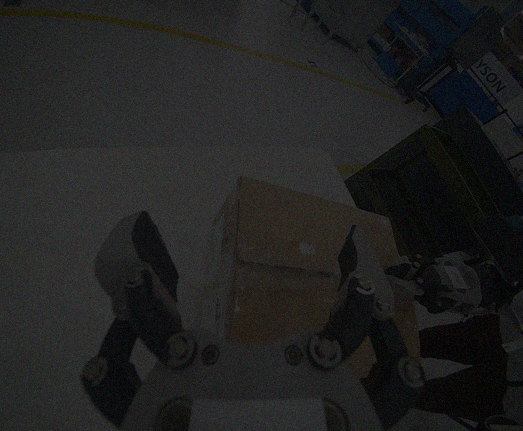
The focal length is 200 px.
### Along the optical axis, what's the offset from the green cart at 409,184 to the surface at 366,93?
1.70 metres.

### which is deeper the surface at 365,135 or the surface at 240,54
The surface at 365,135.

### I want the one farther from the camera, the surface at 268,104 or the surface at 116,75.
The surface at 268,104.

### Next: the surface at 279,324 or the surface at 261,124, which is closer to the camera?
The surface at 279,324.

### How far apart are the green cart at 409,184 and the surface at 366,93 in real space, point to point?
2.51 metres.

